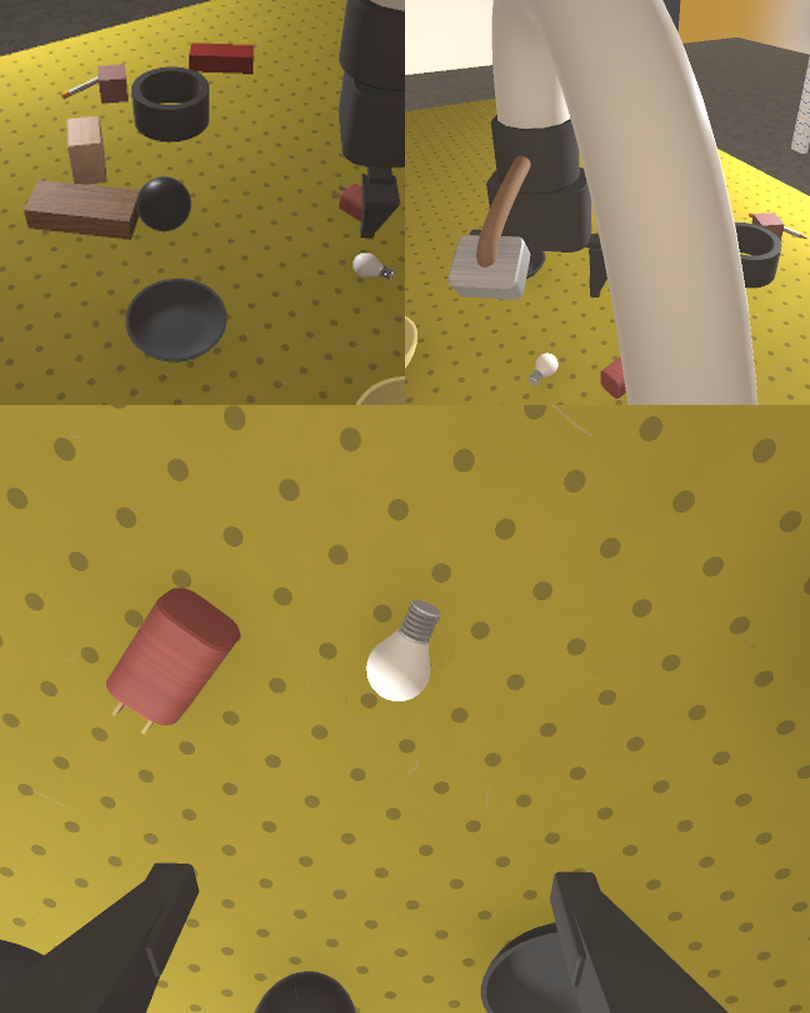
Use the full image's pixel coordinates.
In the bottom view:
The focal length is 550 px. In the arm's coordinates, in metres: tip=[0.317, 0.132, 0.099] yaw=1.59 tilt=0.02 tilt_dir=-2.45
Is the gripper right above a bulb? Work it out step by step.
Bulb: pixel (404, 655)
Where the gripper would land: (394, 696)
Error right in the picture ≈ 0.005 m
Error up in the picture ≈ 0.027 m
Picture right, in the arm's axes = (cos(yaw), sin(yaw)) = (cos(1.59), sin(1.59)) = (-0.019, 1.000)
Picture up, in the arm's axes = (-sin(yaw), cos(yaw)) = (-1.000, -0.019)
Move = error right * picture right + error up * picture up = 0.005 * (-0.019, 1.000) + 0.027 * (-1.000, -0.019) = (-0.027, 0.004) m
Target = tip + move = (0.317, 0.132) + (-0.027, 0.004) = (0.290, 0.136) m
Length of the move = sqrt((-0.027)^2 + 0.004^2) = 0.027 m
Lined up (within 0.02 m)? 0.027 >= 0.02, so no
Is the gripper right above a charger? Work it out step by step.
Charger: pixel (172, 657)
Where the gripper would land: (394, 696)
Error right in the picture ≈ -0.076 m
Error up in the picture ≈ 0.026 m
Picture right, in the arm's axes = (cos(yaw), sin(yaw)) = (cos(1.59), sin(1.59)) = (-0.019, 1.000)
Picture up, in the arm's axes = (-sin(yaw), cos(yaw)) = (-1.000, -0.019)
Move = error right * picture right + error up * picture up = -0.076 * (-0.019, 1.000) + 0.026 * (-1.000, -0.019) = (-0.025, -0.076) m
Target = tip + move = (0.317, 0.132) + (-0.025, -0.076) = (0.292, 0.056) m
Length of the move = sqrt((-0.025)^2 + (-0.076)^2) = 0.080 m
Lined up (within 0.02 m)? 0.080 >= 0.02, so no
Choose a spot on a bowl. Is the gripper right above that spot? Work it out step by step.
Bowl: pixel (530, 976)
Where the gripper would land: (394, 696)
Error right in the picture ≈ 0.075 m
Error up in the picture ≈ -0.170 m
Picture right, in the arm's axes = (cos(yaw), sin(yaw)) = (cos(1.59), sin(1.59)) = (-0.019, 1.000)
Picture up, in the arm's axes = (-sin(yaw), cos(yaw)) = (-1.000, -0.019)
Move = error right * picture right + error up * picture up = 0.075 * (-0.019, 1.000) + (-0.170) * (-1.000, -0.019) = (0.169, 0.078) m
Target = tip + move = (0.317, 0.132) + (0.169, 0.078) = (0.486, 0.210) m
Length of the move = sqrt(0.169^2 + 0.078^2) = 0.186 m
Lined up (within 0.02 m)? 0.186 >= 0.02, so no
